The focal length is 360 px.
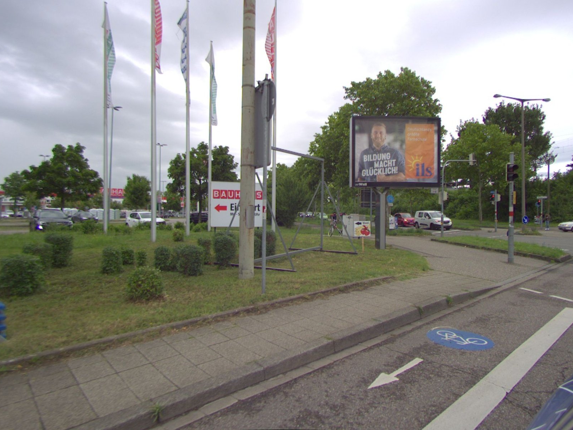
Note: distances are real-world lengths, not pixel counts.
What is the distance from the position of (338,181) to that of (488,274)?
22720 mm

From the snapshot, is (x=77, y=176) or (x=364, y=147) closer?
(x=364, y=147)

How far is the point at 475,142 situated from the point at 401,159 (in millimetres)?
34667

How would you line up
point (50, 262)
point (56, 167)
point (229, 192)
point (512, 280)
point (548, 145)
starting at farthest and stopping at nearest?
point (548, 145), point (56, 167), point (229, 192), point (512, 280), point (50, 262)

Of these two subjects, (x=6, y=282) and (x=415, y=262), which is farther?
(x=415, y=262)

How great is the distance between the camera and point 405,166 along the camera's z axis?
48.1 ft

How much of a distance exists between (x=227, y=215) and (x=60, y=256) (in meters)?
8.31

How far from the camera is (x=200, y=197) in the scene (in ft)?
96.0

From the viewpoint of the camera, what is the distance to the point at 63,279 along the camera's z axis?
7.28 meters

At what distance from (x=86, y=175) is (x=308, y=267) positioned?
1321 inches

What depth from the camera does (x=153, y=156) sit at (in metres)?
13.7

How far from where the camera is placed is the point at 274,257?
31.7ft

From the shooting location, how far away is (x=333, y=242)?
14.2m

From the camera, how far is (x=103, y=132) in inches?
721

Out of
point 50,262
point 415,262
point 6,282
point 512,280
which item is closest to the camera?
point 6,282

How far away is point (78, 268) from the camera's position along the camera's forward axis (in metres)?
8.49

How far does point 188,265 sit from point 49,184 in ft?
115

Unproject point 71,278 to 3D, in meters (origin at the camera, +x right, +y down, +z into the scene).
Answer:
(-4.47, 1.28, 7.40)

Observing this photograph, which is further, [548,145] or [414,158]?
[548,145]

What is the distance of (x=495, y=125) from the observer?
43480 millimetres

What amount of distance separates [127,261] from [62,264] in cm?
149

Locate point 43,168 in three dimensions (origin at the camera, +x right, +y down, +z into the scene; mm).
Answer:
(-22548, -4130, 32879)

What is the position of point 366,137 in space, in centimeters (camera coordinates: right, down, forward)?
(329, -306, 1458)
